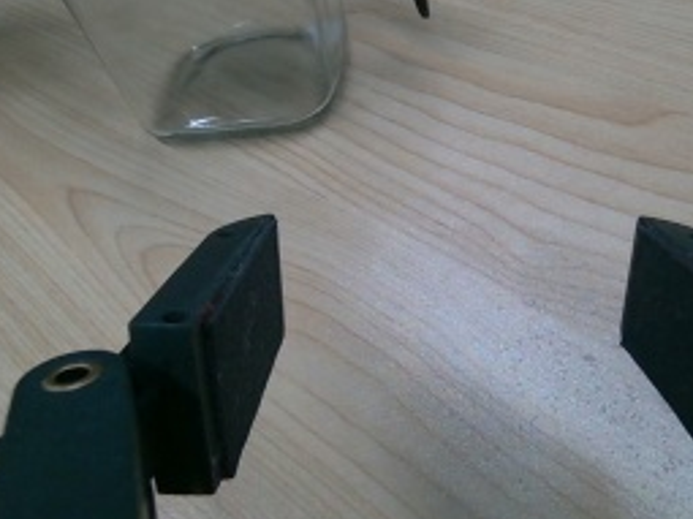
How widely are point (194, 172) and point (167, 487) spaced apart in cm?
14.0

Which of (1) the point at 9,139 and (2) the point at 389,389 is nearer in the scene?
(2) the point at 389,389

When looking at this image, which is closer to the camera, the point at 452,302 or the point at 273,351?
the point at 273,351

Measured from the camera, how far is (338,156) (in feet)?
0.624

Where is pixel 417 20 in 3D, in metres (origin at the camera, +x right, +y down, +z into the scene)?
(0.028, -0.095, 0.229)

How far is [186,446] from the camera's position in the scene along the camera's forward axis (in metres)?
0.074

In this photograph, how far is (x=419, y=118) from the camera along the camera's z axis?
0.193 m

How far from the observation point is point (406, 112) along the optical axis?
0.645ft

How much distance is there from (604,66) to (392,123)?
75 mm

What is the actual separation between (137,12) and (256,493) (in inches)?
5.08

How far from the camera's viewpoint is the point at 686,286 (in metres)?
0.079

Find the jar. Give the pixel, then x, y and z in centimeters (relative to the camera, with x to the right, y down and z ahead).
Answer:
(226, 39), at (-3.5, -6.5, 17.5)

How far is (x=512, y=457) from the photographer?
123 millimetres

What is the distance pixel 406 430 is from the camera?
131 mm

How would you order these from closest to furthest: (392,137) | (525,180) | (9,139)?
1. (525,180)
2. (392,137)
3. (9,139)

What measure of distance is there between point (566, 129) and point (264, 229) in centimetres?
11.8

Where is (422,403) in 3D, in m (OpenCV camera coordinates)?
(0.018, 0.033, 0.134)

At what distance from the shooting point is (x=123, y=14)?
6.55 inches
